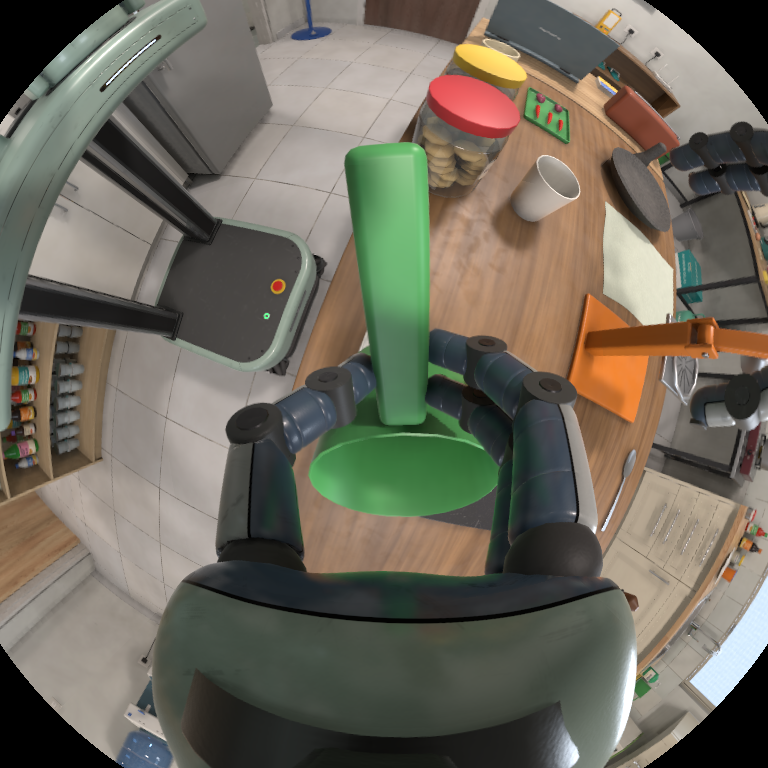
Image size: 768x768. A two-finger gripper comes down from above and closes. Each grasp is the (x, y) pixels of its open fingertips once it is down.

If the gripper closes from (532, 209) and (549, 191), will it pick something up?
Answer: Yes

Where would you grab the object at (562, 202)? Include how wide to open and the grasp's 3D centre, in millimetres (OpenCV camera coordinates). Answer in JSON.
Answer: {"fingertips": [[520, 169], [556, 215]], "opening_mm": 80, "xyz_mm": [208, -258, 271]}

